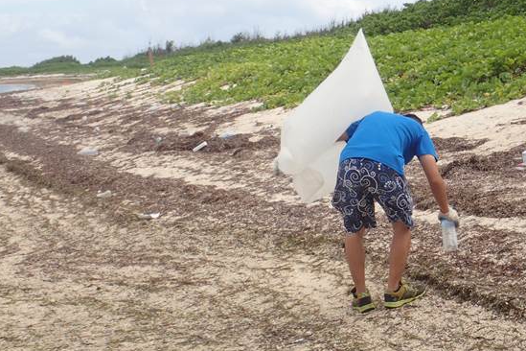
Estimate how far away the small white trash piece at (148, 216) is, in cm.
991.8
